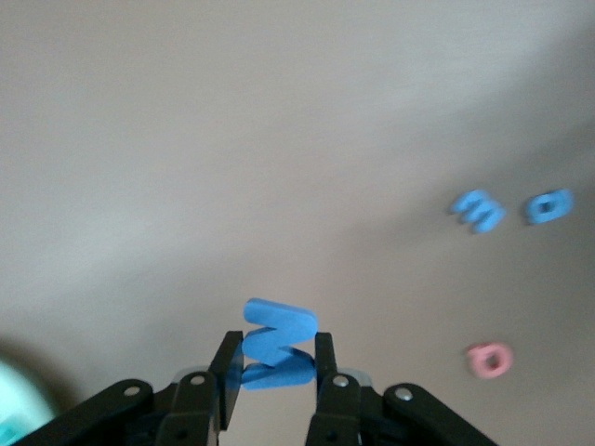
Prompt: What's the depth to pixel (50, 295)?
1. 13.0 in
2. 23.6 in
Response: 1

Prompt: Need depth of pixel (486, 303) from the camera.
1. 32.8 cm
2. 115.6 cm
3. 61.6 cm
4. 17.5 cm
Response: 1

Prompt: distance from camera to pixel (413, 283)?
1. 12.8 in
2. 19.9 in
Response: 1

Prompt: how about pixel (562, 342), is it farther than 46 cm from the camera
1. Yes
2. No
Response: 2

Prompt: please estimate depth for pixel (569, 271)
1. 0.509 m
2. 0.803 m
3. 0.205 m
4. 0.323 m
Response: 4

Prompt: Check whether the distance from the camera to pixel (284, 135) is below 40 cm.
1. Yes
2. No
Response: 1

